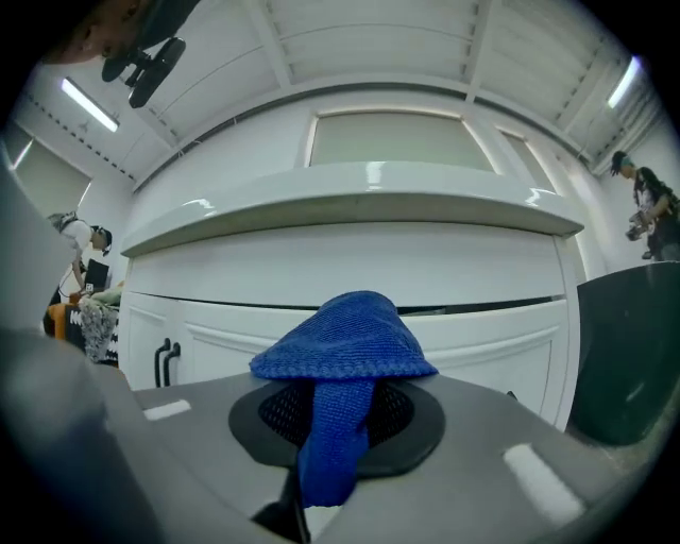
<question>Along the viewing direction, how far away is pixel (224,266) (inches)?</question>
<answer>7.2 inches</answer>
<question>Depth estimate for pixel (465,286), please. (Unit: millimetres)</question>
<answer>140 millimetres</answer>
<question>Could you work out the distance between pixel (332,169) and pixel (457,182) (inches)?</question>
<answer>5.1 inches</answer>
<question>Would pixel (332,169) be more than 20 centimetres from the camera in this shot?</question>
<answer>No</answer>
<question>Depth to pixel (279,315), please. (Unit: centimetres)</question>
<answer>15.7 centimetres</answer>
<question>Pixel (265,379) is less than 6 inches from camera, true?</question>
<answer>Yes</answer>
